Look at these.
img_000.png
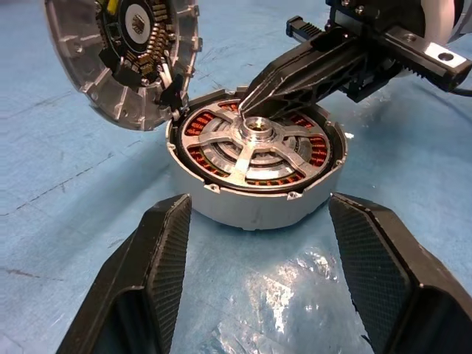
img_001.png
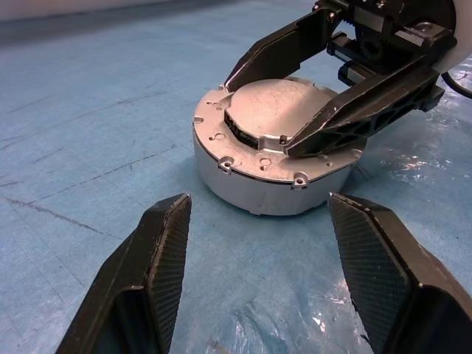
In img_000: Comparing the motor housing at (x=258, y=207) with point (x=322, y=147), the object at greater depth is point (x=322, y=147).
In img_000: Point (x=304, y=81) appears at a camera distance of 15 cm.
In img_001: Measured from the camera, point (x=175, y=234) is 9 cm away.
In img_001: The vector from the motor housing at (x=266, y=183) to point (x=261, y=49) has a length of 8 cm.
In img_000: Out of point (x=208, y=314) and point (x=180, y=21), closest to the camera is point (x=208, y=314).
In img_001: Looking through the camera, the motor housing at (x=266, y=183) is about 14 cm away.
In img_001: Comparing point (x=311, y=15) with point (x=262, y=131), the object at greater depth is point (x=311, y=15).
